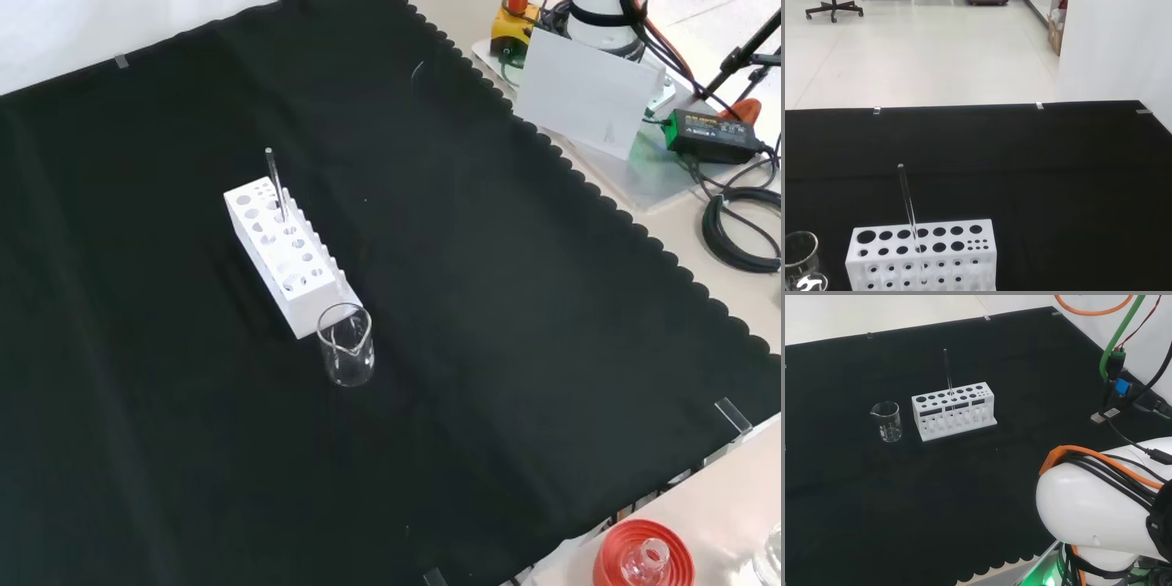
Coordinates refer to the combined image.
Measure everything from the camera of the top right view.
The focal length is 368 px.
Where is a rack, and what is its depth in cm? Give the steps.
Location: (922, 255)
Edges: (847, 255), (996, 255)
Apparent size = 996 − 847 = 149 px
Physical size ≈ 22.8 cm
Distance = focal length × physical size ÷ apparent size = 368 × 22.8 ÷ 149 = 56.3 cm
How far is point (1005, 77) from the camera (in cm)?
283.4
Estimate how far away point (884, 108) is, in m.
1.125
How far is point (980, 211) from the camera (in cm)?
77.2
